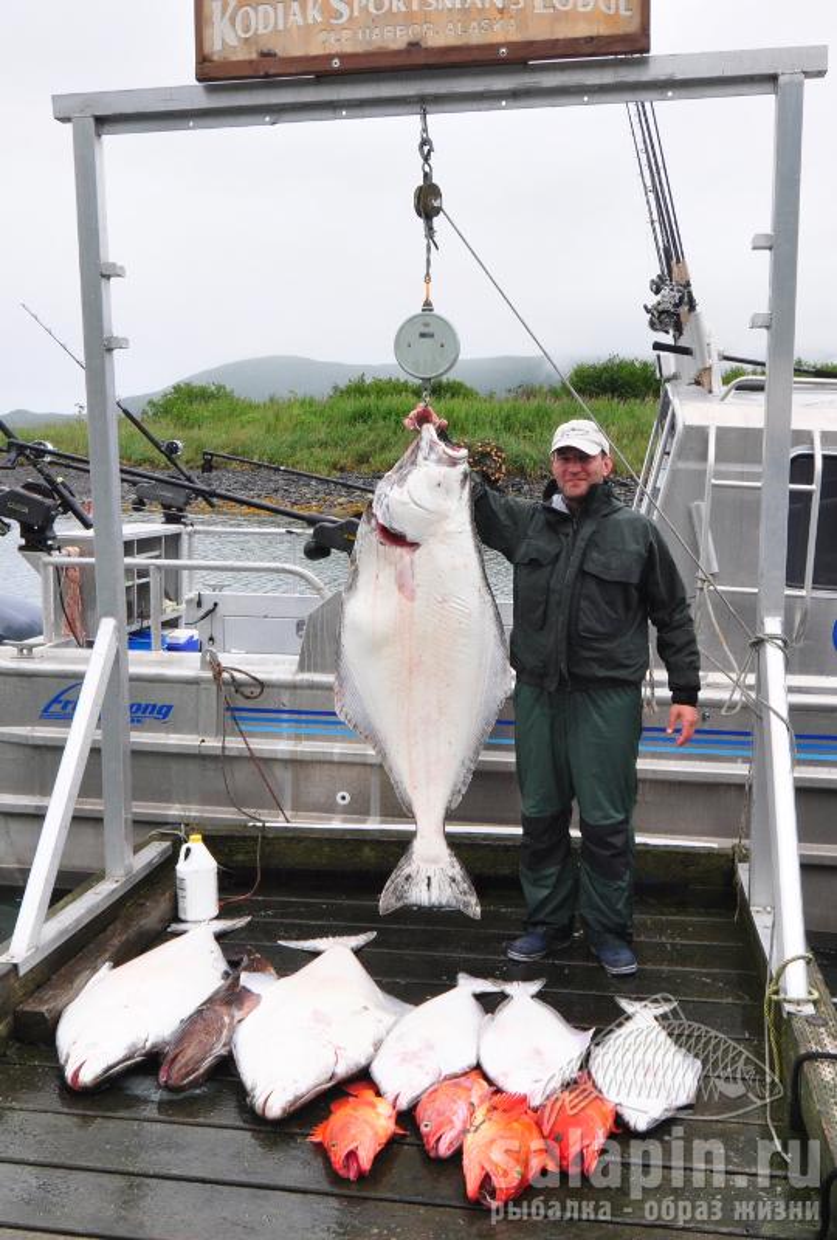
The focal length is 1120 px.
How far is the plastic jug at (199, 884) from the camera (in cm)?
432.4
